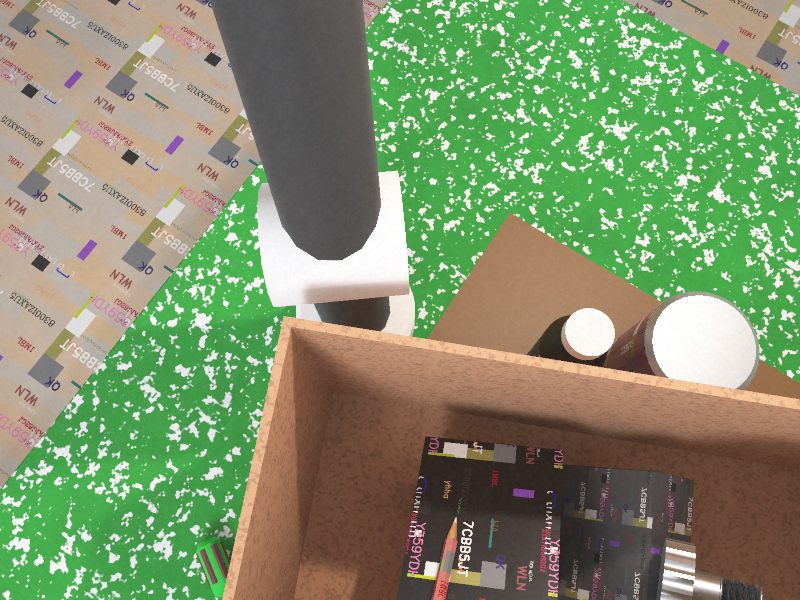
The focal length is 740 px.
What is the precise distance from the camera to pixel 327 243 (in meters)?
0.369

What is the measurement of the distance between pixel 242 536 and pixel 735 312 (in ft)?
1.109

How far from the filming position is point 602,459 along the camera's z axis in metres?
0.561

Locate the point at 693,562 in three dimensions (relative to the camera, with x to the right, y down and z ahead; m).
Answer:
(0.165, 0.147, 0.415)

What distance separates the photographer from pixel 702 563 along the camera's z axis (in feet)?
1.773

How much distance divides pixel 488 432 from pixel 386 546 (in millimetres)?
114

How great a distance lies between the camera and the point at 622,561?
0.470m

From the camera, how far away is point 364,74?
11.48 inches

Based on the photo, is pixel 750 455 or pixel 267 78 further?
pixel 750 455

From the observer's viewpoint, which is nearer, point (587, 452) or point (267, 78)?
point (267, 78)

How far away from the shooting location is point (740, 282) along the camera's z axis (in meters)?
0.602

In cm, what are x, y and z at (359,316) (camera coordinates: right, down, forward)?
(-2.6, 1.1, 48.4)

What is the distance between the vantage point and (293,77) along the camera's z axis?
0.265 metres

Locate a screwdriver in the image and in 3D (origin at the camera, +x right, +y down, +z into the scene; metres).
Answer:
(214, 564), at (-0.133, 0.190, 0.530)

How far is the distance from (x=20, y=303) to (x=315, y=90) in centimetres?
118.6

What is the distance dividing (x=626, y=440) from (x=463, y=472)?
0.155 meters

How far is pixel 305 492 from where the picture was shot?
51.1cm
